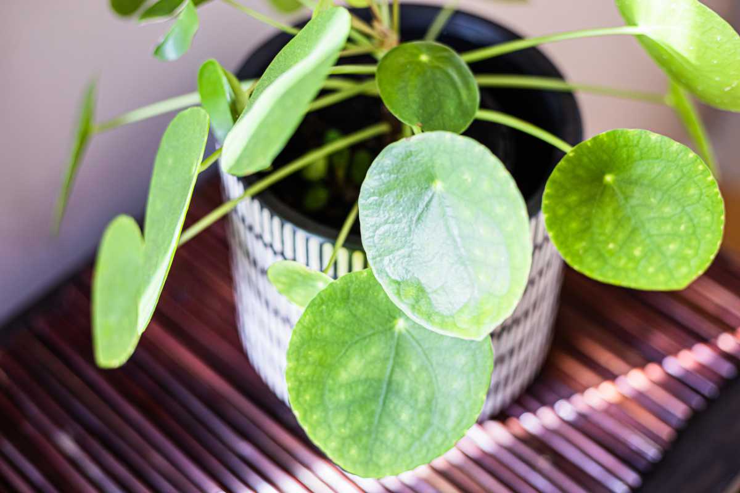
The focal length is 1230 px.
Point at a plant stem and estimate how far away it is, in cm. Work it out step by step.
Pixel: (282, 175)
Opposite edges: (180, 237), (387, 123)
Size in pixels = √((387 - 180)² + (237 - 123)²) = 236 px
Actual size ≈ 9.0 cm
Distance from the camera = focal length × actual size / size in pixels = 1230 × 9.0 / 236 = 46.9 cm
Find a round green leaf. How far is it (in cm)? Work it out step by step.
Pixel: (380, 381)
Opposite edges: (296, 326), (465, 432)
Size in pixels = √((465 - 296)² + (432 - 326)²) = 199 px
Actual size ≈ 6.5 cm
Distance from the camera = focal length × actual size / size in pixels = 1230 × 6.5 / 199 = 40.2 cm
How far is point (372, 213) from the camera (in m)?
0.38
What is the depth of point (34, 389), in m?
0.54
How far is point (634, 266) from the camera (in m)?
0.41
